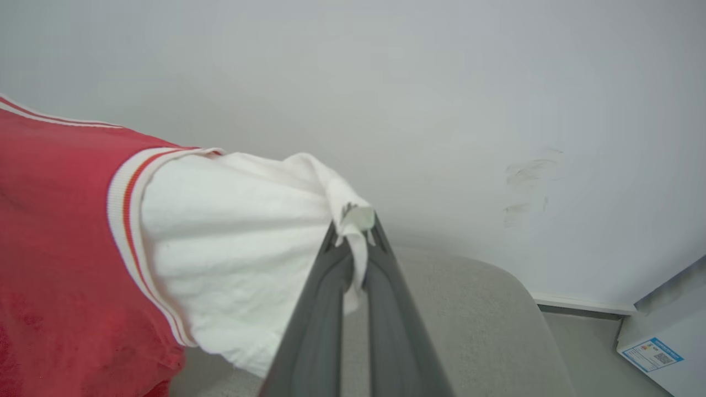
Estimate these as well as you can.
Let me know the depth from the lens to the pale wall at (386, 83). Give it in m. 0.425 m
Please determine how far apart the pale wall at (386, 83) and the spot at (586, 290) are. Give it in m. 0.765 m
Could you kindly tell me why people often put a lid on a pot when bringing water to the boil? A lid keeps the heat and steam in, so the water boils sooner and less energy is used.
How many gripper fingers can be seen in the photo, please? There are two gripper fingers in view.
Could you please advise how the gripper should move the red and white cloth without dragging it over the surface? Keep a firm pinch on the fabric and lift it straight up until it hangs clear before moving it sideways.
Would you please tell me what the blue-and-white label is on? The white box-like object at the right
